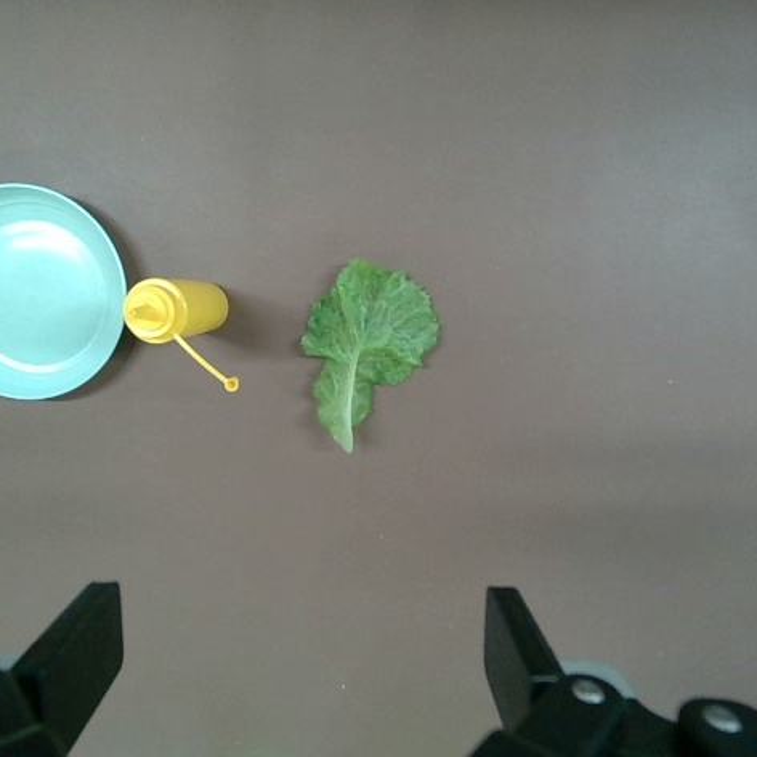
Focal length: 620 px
<question>Suppose a calibration error shifted a marker from the green lettuce leaf to the yellow squeeze bottle at x=177, y=310. In which direction is the shift, left or right?
[1] left
[2] right</question>
<answer>1</answer>
<question>To grab the yellow squeeze bottle at x=177, y=310, should the operator jog the gripper to the left or right, as seen in the camera image?
[1] right
[2] left</question>
<answer>2</answer>
